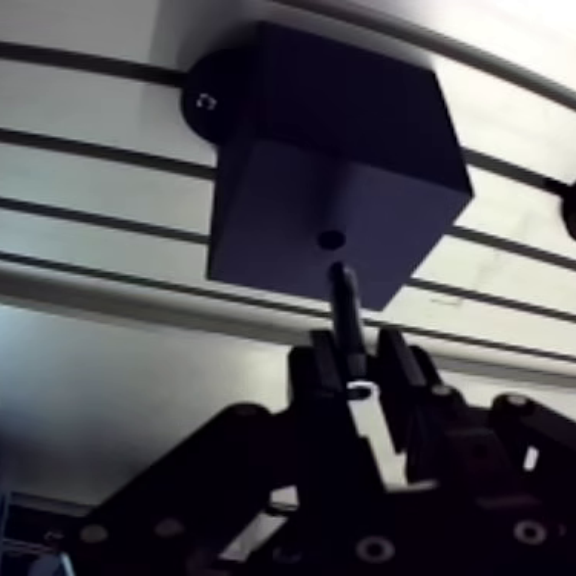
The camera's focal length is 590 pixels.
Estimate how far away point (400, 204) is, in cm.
18.7
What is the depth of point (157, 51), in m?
0.22
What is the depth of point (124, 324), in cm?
36.9
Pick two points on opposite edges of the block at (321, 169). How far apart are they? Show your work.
Real span ≈ 10.0 cm
Edge pixels: (298, 296), (345, 43)
Span in the image = √((345 − 298)² + (296 − 43)²) = 257 px
